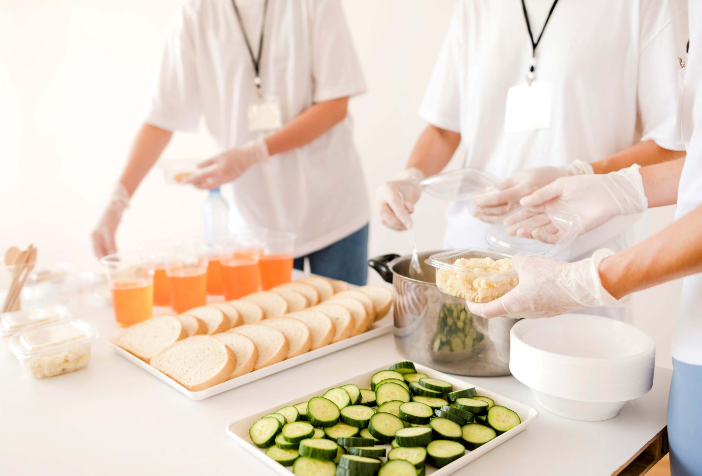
Pick the farther one: the latex glove at (550, 288) or the bread slice at (196, 362).
bread slice
Compute the real length of the short sleeve at (176, 81). Report lengths in inches.
9.9
Can you tell how far the clear plastic container at (54, 348) is from the camera (inches)?
38.1
distance from camera to the stainless steel pot (inches)?
36.4
